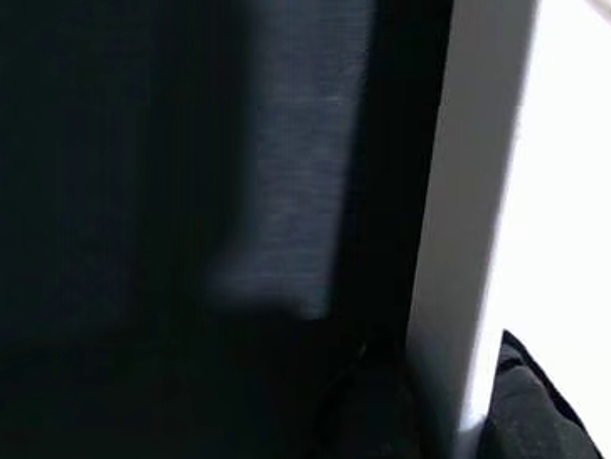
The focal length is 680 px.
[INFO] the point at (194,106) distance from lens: 9.2 centimeters.
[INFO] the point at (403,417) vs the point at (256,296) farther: The point at (256,296).
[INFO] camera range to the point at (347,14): 9.9 centimeters.
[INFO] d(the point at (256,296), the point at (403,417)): 3.3 centimeters.
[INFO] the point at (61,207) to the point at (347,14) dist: 4.7 centimeters.
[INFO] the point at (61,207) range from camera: 8.7 centimeters.
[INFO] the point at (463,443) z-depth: 7.1 centimeters.
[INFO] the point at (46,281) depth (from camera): 8.7 centimeters.
